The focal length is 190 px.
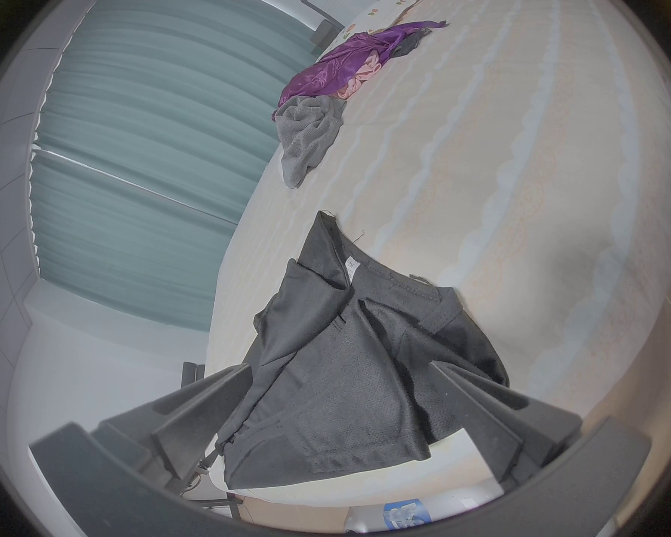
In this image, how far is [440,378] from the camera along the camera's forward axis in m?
0.07

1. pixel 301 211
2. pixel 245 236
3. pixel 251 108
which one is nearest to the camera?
pixel 301 211

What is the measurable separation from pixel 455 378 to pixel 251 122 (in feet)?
5.76

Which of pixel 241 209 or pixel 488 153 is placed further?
pixel 241 209

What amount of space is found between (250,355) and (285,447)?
188 millimetres

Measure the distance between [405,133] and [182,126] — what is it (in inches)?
68.05

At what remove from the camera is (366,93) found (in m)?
0.31

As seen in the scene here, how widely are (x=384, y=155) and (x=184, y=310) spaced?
2716mm

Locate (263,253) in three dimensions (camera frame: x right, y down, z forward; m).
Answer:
(-0.177, -0.037, 0.458)

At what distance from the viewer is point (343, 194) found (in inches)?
9.71

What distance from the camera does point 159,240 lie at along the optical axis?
4.713 feet

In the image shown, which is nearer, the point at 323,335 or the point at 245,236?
the point at 323,335

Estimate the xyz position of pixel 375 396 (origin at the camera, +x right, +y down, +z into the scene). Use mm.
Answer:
(26, 84, 111)

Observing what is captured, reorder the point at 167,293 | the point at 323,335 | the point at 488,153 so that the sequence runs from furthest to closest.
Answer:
the point at 167,293 > the point at 323,335 > the point at 488,153

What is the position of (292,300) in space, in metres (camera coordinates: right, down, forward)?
(-0.055, 0.041, 0.245)

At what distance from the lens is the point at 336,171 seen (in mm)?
284

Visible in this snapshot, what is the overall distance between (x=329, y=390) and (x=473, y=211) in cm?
17.2

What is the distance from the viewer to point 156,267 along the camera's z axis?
1573 millimetres

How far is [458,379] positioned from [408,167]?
18.1 cm

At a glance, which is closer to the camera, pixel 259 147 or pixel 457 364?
pixel 457 364

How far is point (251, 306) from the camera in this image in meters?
0.42

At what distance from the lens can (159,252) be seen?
1503mm

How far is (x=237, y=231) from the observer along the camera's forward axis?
1.13m
